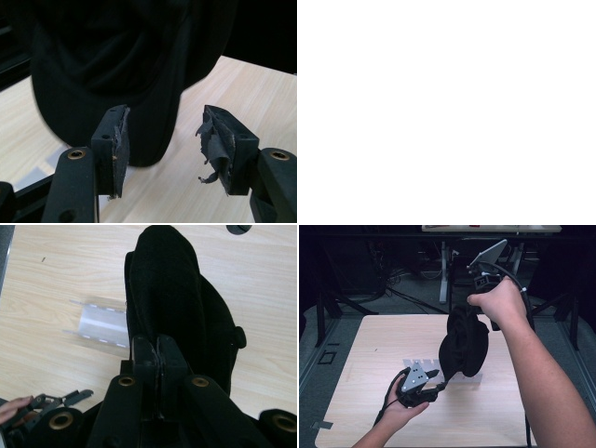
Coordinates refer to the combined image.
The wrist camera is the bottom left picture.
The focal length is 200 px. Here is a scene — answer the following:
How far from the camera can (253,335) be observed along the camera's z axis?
411 mm

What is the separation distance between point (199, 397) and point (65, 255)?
1.673 feet

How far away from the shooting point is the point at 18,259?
0.495 m

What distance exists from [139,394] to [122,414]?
11 mm

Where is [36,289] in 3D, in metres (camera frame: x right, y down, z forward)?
(-0.281, -0.118, 0.487)

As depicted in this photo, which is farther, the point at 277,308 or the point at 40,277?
the point at 40,277

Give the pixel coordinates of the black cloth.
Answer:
(170, 285)

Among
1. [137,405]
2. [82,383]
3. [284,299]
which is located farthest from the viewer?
[82,383]

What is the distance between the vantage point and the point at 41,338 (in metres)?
0.484

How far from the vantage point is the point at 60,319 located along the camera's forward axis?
1.563 ft

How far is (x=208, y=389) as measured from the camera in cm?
7.1

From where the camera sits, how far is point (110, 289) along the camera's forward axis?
0.456 meters

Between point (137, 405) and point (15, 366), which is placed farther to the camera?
point (15, 366)

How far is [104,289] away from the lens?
45.9 cm

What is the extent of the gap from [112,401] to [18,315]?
546 mm

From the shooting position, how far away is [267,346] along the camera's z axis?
0.407 meters

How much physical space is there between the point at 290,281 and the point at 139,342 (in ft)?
1.372

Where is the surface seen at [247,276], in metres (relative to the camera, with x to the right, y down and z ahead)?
(0.195, -0.119, 0.413)
